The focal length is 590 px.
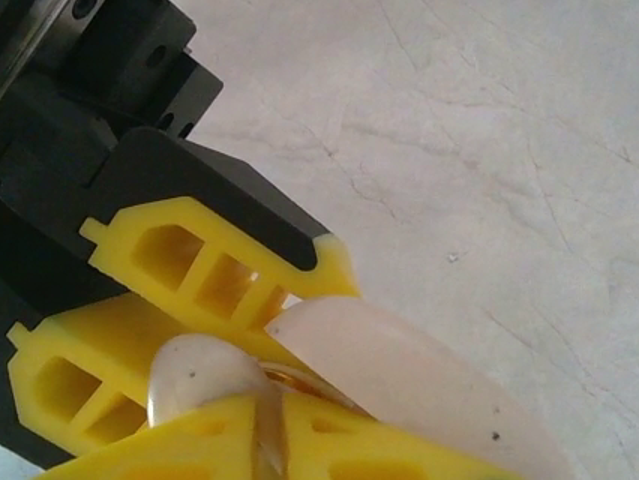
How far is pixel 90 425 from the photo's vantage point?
0.338ft

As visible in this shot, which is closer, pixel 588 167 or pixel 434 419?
pixel 434 419

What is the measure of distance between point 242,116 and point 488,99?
0.143 metres

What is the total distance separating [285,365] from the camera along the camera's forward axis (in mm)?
96

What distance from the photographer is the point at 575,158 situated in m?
0.301

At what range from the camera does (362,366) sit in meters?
0.083

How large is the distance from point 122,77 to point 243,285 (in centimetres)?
5.0

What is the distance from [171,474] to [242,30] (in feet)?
1.095

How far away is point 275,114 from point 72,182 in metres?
0.268

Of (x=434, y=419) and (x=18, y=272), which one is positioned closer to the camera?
(x=434, y=419)

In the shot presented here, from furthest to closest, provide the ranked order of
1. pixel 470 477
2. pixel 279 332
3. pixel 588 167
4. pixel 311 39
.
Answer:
pixel 311 39 → pixel 588 167 → pixel 279 332 → pixel 470 477

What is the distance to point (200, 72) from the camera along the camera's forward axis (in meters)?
0.136

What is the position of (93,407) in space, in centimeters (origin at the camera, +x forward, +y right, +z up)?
(10.2, -4.0, -2.9)

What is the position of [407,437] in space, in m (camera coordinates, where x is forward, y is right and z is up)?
(0.077, 0.011, -0.025)

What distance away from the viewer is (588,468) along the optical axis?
0.960 ft

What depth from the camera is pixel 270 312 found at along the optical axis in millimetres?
105

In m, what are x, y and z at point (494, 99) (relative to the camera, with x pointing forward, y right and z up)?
(0.314, 0.091, 0.074)

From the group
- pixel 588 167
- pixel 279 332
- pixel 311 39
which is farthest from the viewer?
pixel 311 39

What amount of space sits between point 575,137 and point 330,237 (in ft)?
0.769

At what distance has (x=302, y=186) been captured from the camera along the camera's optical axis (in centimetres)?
34.4

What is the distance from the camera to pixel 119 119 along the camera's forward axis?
116mm

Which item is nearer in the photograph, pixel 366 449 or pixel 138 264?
pixel 366 449
